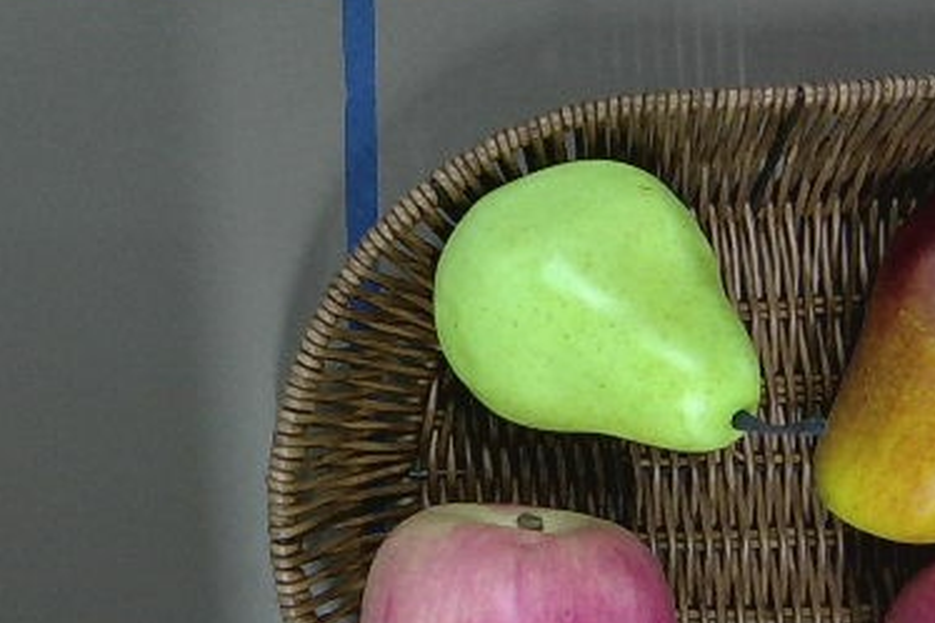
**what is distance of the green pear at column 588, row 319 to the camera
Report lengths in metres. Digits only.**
0.292

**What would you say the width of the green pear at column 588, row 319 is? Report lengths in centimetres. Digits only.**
8.0

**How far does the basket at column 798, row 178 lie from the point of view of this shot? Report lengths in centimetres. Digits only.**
33.6

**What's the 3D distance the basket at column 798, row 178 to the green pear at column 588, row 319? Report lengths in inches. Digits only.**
3.5

